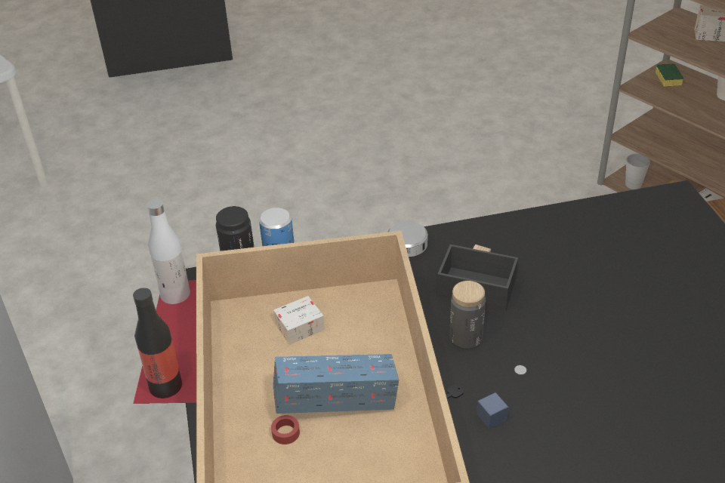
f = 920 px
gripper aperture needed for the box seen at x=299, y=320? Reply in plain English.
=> To fit around the box seen at x=299, y=320, the fingers should spread 0.08 m.
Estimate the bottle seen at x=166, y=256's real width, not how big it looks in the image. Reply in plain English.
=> Width-wise, the bottle seen at x=166, y=256 comes in at 0.06 m.
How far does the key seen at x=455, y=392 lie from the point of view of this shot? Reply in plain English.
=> From the lens, the key seen at x=455, y=392 is about 1.65 m away.
